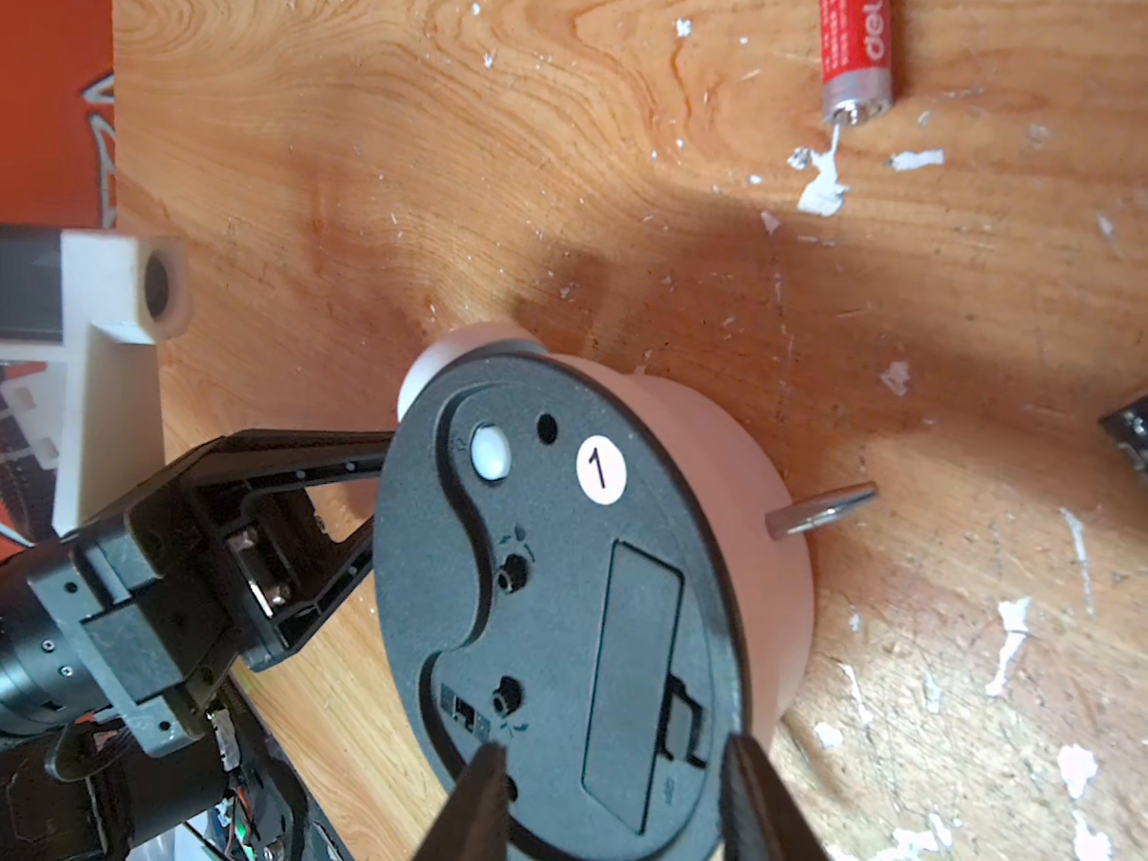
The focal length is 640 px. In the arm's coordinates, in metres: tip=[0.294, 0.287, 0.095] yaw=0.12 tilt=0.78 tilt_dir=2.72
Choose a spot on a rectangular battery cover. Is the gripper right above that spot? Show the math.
Rectangular battery cover: pixel (642, 609)
Going straight down, the gripper lands at: (725, 697)
Gap right in the image ~ -0.019 m
Gap up in the image ~ 0.011 m
Image right, in the arm's axes = (cos(yaw), sin(yaw)) = (cos(0.12), sin(0.12)) = (0.993, 0.120)
Image up, in the arm's axes = (-sin(yaw), cos(yaw)) = (-0.120, 0.993)
Move = gap right * image right + gap up * image up = -0.019 * (0.993, 0.120) + 0.011 * (-0.120, 0.993) = (-0.020, 0.009) m
Target = tip + move = (0.294, 0.287) + (-0.020, 0.009) = (0.274, 0.296) m
Length of the move = sqrt((-0.020)**2 + 0.009**2) = 0.022 m
Lined up (within 0.02 m)? 0.022 >= 0.02, so no
